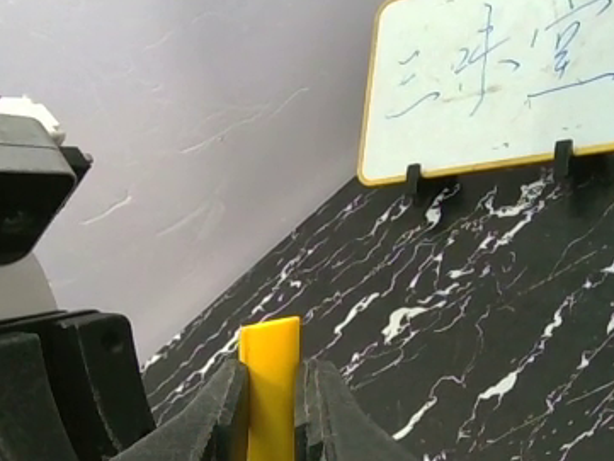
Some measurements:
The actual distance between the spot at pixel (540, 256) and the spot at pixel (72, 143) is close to 455 millimeters.
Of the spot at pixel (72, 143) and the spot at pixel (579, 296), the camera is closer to the spot at pixel (579, 296).
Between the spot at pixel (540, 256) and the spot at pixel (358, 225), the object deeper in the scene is the spot at pixel (358, 225).
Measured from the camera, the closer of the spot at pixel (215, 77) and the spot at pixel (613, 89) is the spot at pixel (613, 89).
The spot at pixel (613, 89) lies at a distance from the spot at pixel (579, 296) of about 186 millimeters.
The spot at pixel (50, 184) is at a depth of 187 millimeters.
